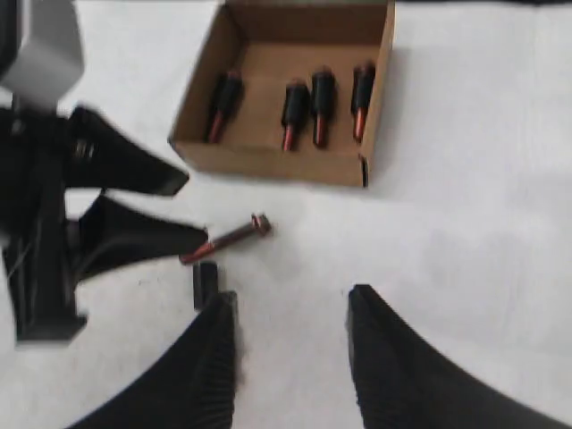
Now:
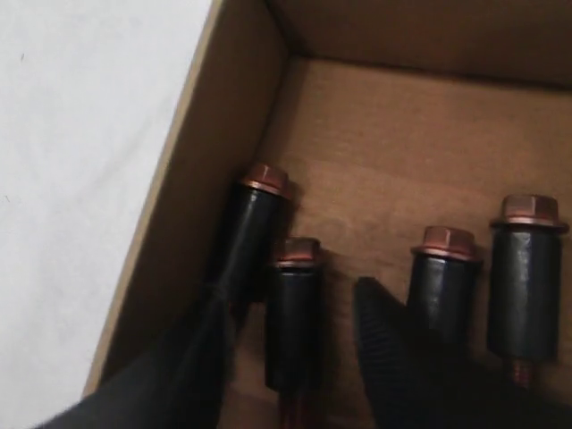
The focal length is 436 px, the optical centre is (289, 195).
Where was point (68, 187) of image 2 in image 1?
[138, 97]
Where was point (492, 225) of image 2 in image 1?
[311, 82]
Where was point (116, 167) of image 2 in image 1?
[161, 87]
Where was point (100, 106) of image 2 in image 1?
[151, 64]
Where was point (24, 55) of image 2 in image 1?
[110, 47]
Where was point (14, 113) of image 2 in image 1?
[107, 70]
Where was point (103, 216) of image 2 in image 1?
[156, 106]
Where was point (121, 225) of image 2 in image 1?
[165, 108]
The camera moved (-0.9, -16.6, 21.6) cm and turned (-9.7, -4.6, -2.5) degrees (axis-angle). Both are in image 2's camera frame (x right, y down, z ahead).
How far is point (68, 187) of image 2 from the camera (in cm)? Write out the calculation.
Same point in image 1: (138, 97)
Lens distortion: small
Corrected for the turn = (138, 97) rotated by (9.7, 4.6, 2.5) degrees = (175, 13)
Parallax in y = 13 - 187 = -174 px
Pixels from centre = 13 - 195 = -182 px
Depth = (focal length * move down - pixels from centre * move ahead) / parallax = (436 * (-16.6) - (-182) * 21.6) / (-174) = (-7237.6 - (-3931.2)) / (-174) = -3306.4 / (-174) = 19.0 cm
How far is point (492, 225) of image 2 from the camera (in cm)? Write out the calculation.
Same point in image 1: (311, 82)
Lens distortion: small
Corrected for the turn = (311, 82) rotated by (9.7, 4.6, 2.5) degrees = (356, -1)
Parallax in y = -1 - 225 = -226 px
Pixels from centre = -1 - 195 = -196 px
Depth = (focal length * move down - pixels from centre * move ahead) / parallax = (436 * (-16.6) - (-196) * 21.6) / (-226) = (-7237.6 - (-4233.6)) / (-226) = -3004 / (-226) = 13.3 cm
